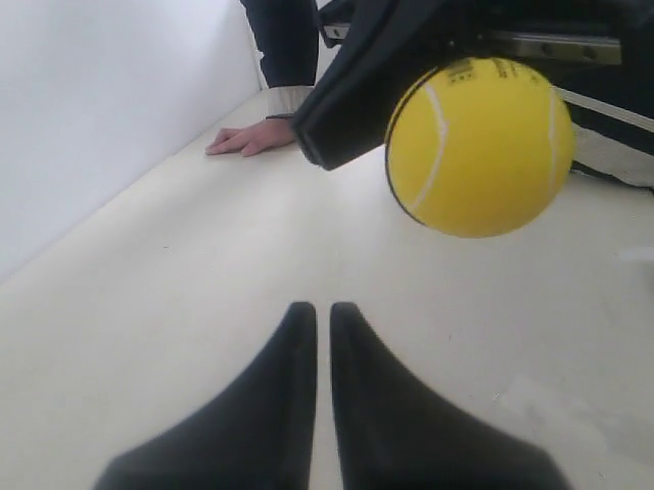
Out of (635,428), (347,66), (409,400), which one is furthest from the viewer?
(635,428)

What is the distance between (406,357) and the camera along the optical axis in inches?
14.73

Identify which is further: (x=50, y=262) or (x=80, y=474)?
(x=50, y=262)

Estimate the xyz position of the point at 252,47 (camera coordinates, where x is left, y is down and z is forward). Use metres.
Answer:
(0.157, -0.380, 1.099)

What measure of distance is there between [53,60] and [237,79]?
1.527 feet

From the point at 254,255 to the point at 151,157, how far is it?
36.8cm

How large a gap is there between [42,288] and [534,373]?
0.499 meters

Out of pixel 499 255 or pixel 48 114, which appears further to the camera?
pixel 48 114

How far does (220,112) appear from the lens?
3.241ft

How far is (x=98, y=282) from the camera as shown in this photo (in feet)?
1.787

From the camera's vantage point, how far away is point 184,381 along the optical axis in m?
0.393

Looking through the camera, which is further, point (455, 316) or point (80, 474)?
point (455, 316)

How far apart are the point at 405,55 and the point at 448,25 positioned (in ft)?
0.046

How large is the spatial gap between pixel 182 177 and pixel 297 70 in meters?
0.247

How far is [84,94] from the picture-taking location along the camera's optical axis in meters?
0.667

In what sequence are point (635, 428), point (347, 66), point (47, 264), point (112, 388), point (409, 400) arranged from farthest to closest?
point (47, 264), point (112, 388), point (635, 428), point (347, 66), point (409, 400)

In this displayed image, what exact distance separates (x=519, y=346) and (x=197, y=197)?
0.472m

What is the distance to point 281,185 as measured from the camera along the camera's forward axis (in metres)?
0.676

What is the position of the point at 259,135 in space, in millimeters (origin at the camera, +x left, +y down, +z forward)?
(106, -139, 807)

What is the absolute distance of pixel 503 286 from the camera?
42.3 centimetres

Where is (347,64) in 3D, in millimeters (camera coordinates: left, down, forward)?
(-7, -47, 152)

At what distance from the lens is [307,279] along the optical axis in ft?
1.577

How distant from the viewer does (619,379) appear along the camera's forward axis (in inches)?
12.81
